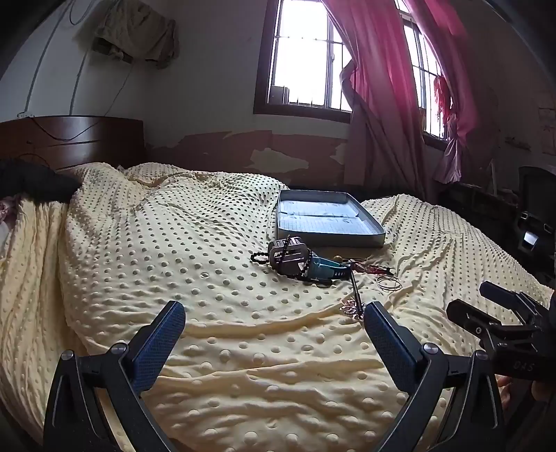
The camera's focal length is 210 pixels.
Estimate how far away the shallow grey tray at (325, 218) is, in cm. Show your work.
Real size ≈ 27.1 cm
Opposite edges: (276, 217), (376, 220)
Size in the image = √((376 - 276)² + (220 - 217)²) = 100 px
Distance from the camera = focal length · real size / size in the image = 210 · 27.1 / 100 = 56.9 cm
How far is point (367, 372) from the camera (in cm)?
15.2
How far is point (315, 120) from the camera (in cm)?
122.1
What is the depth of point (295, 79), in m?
1.22
